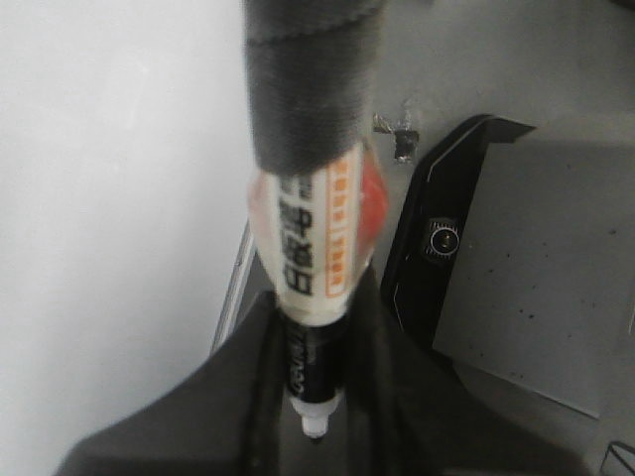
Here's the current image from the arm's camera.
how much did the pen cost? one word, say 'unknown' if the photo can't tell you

Unknown

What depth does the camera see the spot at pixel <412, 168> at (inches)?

The camera is 41.8 in from the spot at pixel <412, 168>.

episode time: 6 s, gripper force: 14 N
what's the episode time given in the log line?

The episode time is 6 s.

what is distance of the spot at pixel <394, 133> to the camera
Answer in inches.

About 41.9 in from the camera.

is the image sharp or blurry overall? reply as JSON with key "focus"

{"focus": "blurry"}

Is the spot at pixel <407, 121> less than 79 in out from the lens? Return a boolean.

True

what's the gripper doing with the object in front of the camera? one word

Holding

